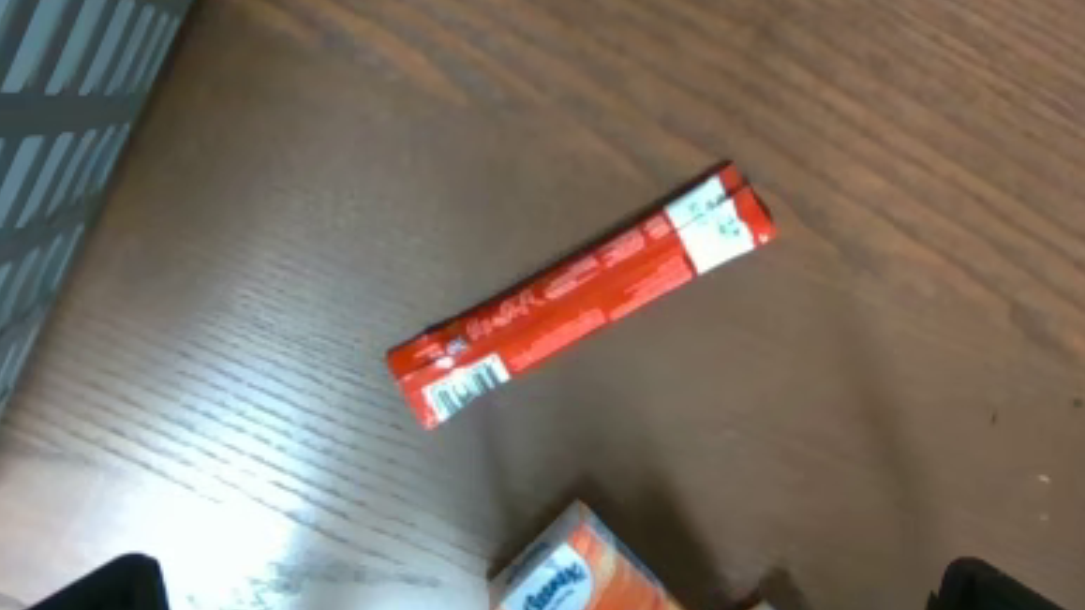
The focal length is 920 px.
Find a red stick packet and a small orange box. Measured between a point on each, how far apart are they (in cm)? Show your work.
Red stick packet: at (712, 226), depth ≈ 35.8 cm
Small orange box: at (580, 602), depth ≈ 35.6 cm
Gap in the image plane ≈ 15.6 cm
Depth gap = 35.8 - 35.6 = 0.2 cm
Straight-line distance = √(gap in the image plane² + depth gap²) = √(15.6² + 0.2²) = 15.6 cm
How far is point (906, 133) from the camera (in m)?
0.368
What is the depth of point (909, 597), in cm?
40.0
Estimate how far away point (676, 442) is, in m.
0.378
